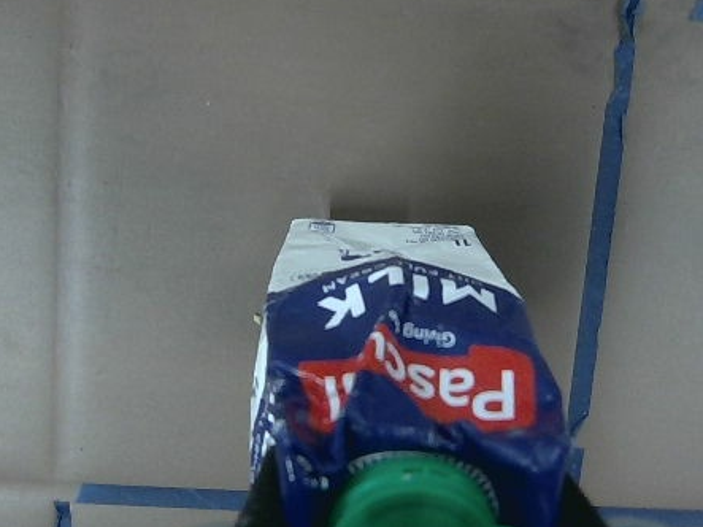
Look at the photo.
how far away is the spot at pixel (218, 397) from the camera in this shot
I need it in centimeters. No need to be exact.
34

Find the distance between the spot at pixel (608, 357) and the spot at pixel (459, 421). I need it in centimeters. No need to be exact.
22

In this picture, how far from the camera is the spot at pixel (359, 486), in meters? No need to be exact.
0.13

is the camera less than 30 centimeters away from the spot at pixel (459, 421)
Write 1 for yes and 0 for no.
1

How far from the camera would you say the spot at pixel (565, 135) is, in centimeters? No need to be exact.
32

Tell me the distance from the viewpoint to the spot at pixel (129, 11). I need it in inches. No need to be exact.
12

